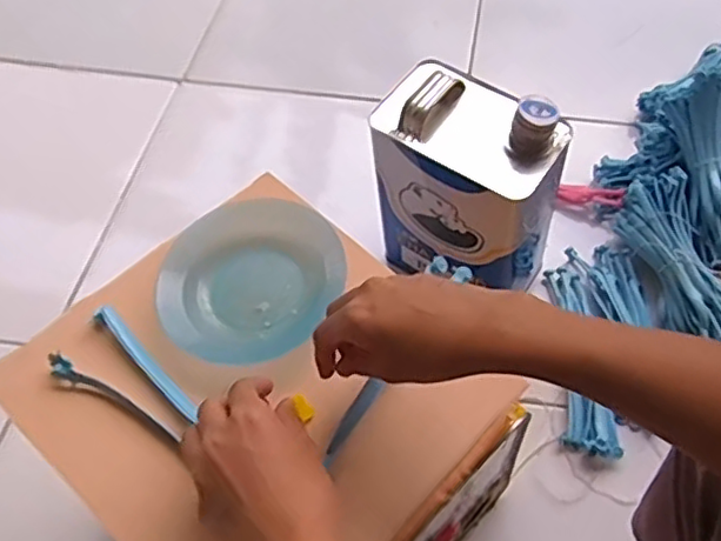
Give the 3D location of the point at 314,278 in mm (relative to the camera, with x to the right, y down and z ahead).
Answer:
(-31, 4, 529)

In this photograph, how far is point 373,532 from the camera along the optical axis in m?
0.441

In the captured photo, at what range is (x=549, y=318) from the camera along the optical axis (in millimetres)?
354

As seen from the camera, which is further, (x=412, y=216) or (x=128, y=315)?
(x=412, y=216)

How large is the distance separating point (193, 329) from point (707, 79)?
579 mm

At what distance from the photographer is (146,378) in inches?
19.92

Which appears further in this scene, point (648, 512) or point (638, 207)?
point (638, 207)

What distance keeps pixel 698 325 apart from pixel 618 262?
114 millimetres

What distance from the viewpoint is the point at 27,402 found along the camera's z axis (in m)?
0.505

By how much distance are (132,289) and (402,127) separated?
0.252m

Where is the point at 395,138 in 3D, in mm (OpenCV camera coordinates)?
(32, -118, 610)

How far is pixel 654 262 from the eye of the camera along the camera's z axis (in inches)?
28.59

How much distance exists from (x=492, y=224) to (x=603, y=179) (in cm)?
27.7

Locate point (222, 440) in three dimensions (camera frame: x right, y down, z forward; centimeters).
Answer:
(-6.9, 8.7, 39.8)

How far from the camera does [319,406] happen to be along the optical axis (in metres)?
0.487

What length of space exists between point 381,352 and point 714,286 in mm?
459

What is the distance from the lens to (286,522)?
367mm

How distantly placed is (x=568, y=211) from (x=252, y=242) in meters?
0.445

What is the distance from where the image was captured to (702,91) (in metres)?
0.707

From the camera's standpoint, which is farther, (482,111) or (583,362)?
(482,111)

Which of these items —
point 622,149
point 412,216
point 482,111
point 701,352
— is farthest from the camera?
point 622,149

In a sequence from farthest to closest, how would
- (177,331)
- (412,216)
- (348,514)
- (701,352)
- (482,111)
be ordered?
(412,216), (482,111), (177,331), (348,514), (701,352)

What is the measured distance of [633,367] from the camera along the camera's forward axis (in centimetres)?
33.5
